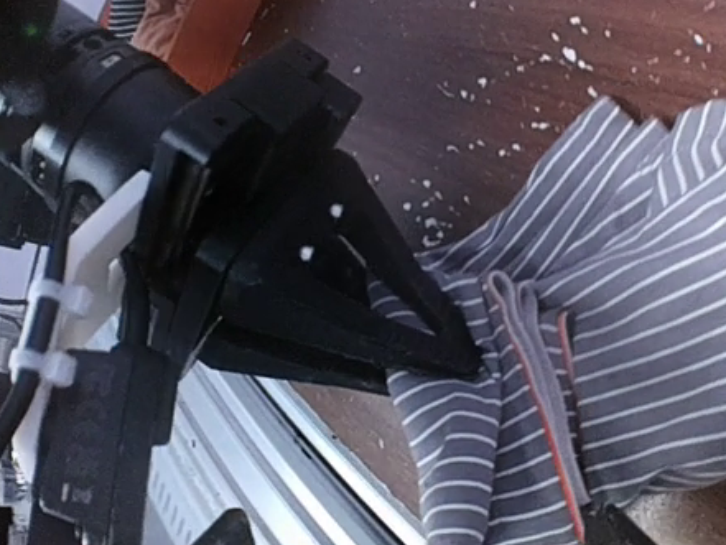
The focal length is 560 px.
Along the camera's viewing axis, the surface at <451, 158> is 220 millimetres out.
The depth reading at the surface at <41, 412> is 96 millimetres.
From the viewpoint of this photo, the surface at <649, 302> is 142 millimetres away.
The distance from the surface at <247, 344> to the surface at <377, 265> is 45 millimetres.
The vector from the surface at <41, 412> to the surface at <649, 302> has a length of 152 millimetres.
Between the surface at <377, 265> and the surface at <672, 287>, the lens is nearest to the surface at <672, 287>.
